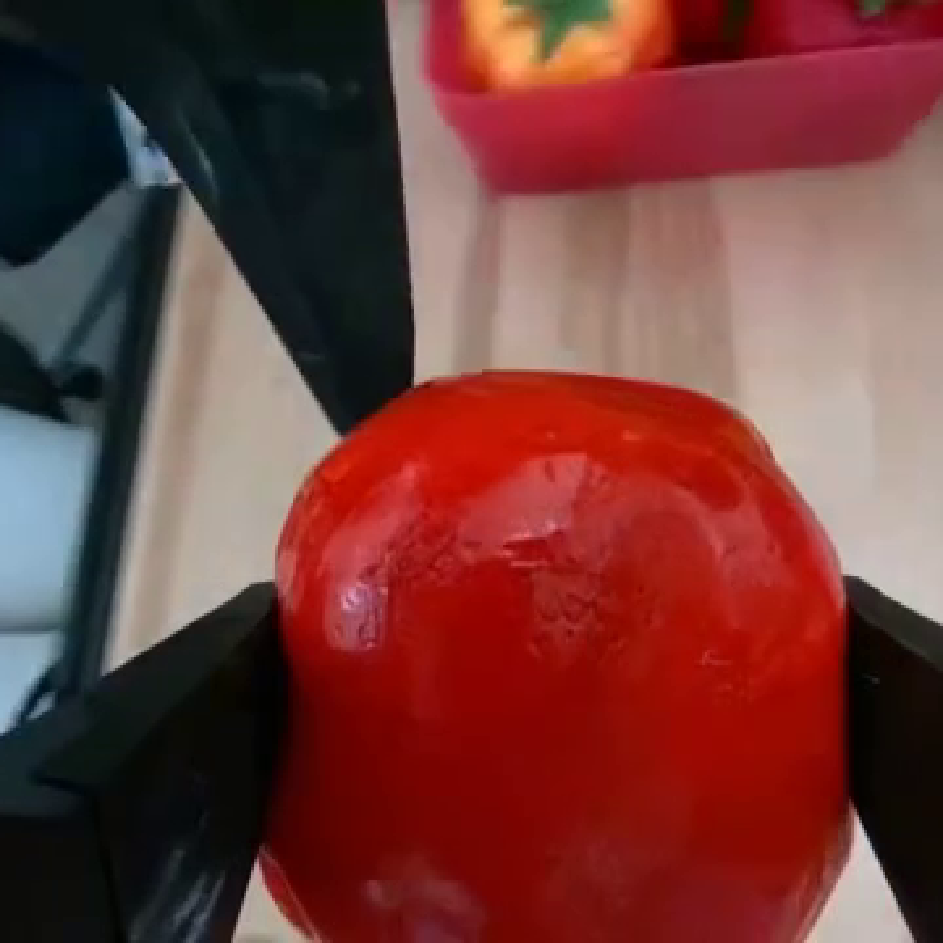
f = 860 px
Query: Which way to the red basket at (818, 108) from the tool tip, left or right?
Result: right
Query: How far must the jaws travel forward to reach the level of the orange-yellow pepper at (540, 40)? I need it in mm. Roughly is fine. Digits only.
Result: 232
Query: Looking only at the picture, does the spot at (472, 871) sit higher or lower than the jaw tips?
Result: lower
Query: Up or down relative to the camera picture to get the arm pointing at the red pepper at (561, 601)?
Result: up
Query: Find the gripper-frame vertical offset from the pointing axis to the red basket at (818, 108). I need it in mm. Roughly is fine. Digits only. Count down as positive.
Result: -72
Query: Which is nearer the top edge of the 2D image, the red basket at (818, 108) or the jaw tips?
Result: the red basket at (818, 108)
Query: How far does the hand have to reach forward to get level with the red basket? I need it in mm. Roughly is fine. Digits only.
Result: 221
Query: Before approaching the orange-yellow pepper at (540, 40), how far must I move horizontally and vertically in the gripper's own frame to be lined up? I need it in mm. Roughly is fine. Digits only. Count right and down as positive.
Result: [13, -94]
